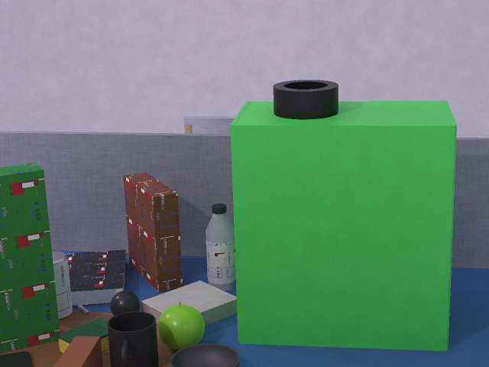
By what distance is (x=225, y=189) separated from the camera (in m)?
1.980

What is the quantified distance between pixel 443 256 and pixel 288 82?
40.2 cm

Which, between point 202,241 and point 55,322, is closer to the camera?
point 55,322

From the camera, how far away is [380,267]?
4.869ft

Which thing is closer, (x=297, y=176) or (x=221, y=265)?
(x=297, y=176)

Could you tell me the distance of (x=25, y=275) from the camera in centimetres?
153.8

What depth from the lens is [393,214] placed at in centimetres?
145.4

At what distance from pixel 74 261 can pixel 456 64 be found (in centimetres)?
317.7

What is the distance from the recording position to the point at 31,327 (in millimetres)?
1566

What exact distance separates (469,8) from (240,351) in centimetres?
339.2

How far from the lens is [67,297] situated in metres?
1.677

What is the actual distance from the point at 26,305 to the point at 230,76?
3372 millimetres

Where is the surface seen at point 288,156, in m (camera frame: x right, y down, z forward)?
(0.073, -0.045, 1.450)

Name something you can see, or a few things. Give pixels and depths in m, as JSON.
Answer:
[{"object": "book", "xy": [96, 276], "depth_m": 1.799}, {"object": "bottle", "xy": [221, 250], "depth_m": 1.763}]

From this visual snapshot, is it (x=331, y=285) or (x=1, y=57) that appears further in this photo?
(x=1, y=57)

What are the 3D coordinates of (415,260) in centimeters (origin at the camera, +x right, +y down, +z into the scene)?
(28.7, 12.9, 147.1)

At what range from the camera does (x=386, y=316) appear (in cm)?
150.8

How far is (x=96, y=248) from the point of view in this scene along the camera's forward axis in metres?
2.087
